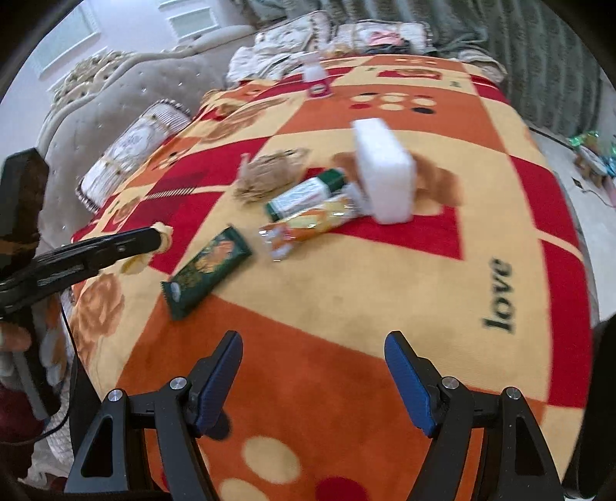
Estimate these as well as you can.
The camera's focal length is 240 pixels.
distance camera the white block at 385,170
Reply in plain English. About 0.136 m from the camera.
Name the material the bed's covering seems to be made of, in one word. Fabric
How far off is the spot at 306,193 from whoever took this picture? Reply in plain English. Somewhere near 0.190 m.
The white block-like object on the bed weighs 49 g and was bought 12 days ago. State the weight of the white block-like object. 49 g
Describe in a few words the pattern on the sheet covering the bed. Colourful patches with flowers and dots
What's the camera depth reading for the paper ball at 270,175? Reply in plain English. Depth: 0.218 m.
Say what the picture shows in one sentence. A gripper is held over a bed with a colourful patterned sheet, on which small packets, a crumpled ball, a white block-like object and other small items are lying.
